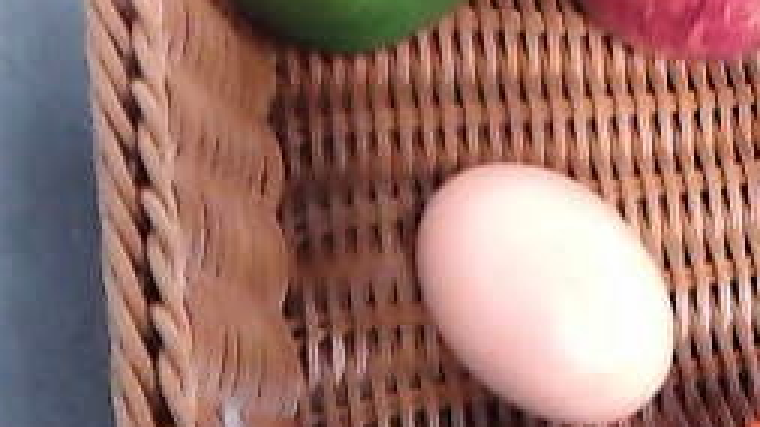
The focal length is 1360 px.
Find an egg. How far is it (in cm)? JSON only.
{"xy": [542, 290], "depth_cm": 26.5}
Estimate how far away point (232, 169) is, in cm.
27.6
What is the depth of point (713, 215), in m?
0.32
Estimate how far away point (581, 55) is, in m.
0.33
